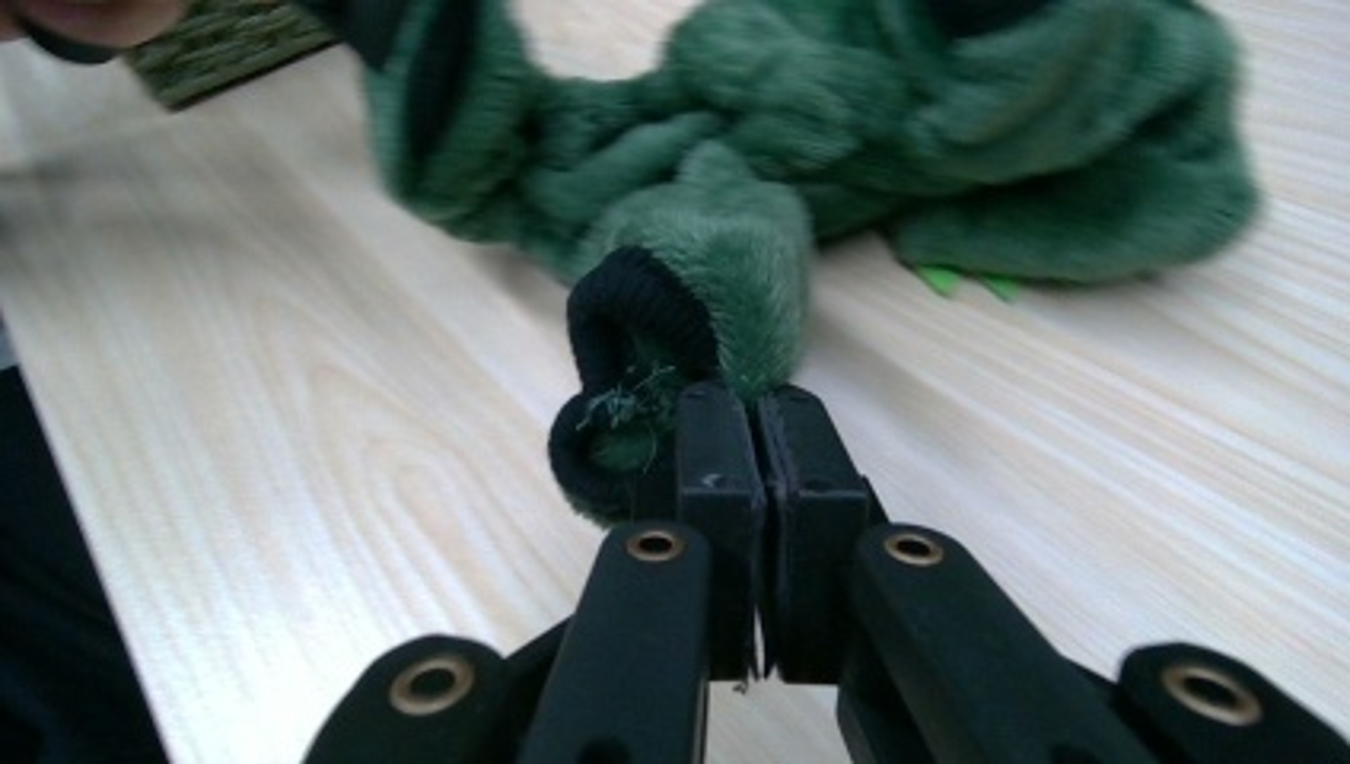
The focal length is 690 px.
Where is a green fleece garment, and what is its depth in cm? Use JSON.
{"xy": [1030, 148], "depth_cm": 16.9}
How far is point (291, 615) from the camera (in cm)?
16.4
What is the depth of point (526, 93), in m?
0.18
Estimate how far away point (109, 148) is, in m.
0.30
